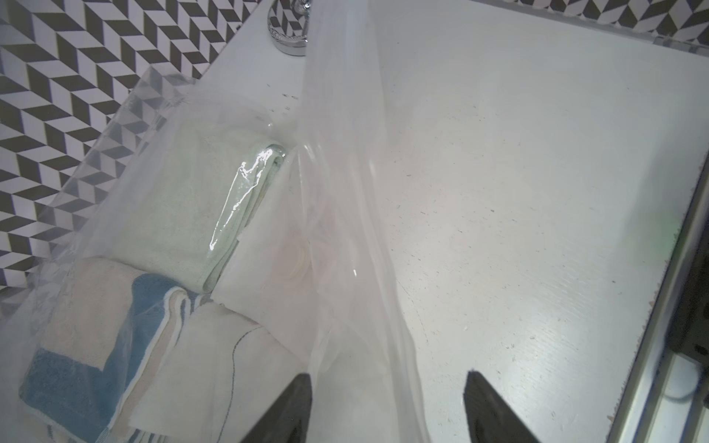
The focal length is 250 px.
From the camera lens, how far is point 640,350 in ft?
0.734

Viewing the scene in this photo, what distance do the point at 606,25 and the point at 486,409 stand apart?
0.491m

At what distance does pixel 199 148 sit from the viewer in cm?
37.8

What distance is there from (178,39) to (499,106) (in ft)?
1.715

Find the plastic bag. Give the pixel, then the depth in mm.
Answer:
(239, 192), 336 mm

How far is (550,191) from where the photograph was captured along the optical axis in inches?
10.93

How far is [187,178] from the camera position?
363 millimetres

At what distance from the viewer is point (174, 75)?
1.429 feet

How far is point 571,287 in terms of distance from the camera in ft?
0.814

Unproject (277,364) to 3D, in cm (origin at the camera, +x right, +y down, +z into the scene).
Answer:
(-9.7, 13.7, 26.9)

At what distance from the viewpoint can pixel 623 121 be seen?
283mm

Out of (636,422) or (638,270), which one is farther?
(638,270)

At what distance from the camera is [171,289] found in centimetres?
31.0

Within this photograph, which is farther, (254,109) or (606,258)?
(254,109)

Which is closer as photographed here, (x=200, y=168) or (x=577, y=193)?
(x=577, y=193)

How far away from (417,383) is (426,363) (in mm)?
19

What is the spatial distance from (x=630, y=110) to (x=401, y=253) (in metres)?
0.306

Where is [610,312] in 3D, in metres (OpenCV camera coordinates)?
(0.234, 0.074, 0.236)
